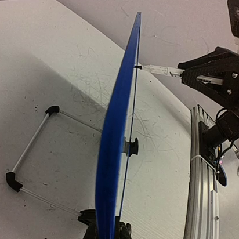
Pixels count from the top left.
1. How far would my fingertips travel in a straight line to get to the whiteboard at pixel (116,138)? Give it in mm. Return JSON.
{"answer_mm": 64}
